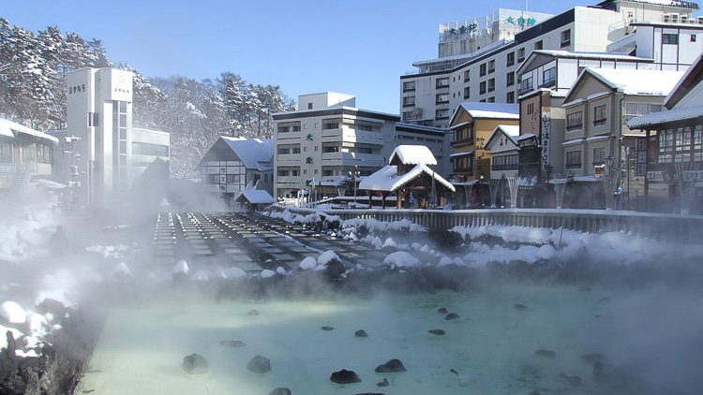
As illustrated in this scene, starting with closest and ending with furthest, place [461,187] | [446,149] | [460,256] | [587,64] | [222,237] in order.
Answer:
[460,256]
[222,237]
[587,64]
[461,187]
[446,149]

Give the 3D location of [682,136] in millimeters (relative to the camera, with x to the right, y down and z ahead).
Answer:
(13131, -2433, 20125)

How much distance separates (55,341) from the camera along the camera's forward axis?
773 cm

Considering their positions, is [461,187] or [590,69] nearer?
[590,69]

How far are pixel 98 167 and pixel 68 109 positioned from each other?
202 inches

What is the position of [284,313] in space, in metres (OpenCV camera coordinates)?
(-1.55, 2.68, 11.76)

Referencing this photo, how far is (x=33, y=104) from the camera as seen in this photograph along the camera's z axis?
39.8m

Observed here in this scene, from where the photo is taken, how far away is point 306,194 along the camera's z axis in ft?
174

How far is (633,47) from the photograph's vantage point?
36.6 meters

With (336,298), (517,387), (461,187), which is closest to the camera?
(517,387)

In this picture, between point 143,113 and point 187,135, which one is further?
point 187,135

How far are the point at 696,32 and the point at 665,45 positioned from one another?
2003 millimetres

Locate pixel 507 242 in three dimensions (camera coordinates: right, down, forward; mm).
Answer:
(6526, 1901, 21234)

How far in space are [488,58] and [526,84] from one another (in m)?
16.0

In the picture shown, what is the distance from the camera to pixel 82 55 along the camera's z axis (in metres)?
46.2

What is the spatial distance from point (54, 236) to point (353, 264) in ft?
34.8

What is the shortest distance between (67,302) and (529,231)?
16585 millimetres

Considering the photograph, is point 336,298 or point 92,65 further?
point 92,65

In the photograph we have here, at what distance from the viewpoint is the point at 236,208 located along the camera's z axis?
191 ft

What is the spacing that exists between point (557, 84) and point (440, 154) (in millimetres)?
25339

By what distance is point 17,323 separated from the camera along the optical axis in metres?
7.47

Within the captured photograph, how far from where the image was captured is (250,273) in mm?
14852

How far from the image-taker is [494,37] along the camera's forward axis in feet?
208
